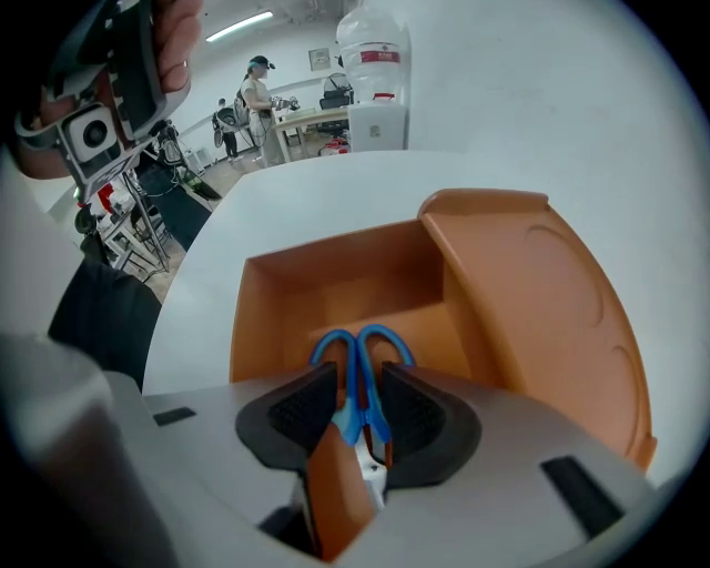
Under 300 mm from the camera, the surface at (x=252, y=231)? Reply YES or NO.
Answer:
YES
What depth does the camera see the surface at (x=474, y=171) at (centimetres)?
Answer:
Roughly 27.0 cm.
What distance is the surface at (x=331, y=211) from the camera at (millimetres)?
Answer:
Close to 212 mm.
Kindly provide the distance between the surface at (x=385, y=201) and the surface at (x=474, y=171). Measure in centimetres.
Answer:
roughly 24.2 cm
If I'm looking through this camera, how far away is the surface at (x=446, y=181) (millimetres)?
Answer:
It's roughly 244 mm from the lens.
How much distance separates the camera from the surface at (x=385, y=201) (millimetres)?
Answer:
The camera is 216 mm from the surface at (x=385, y=201).
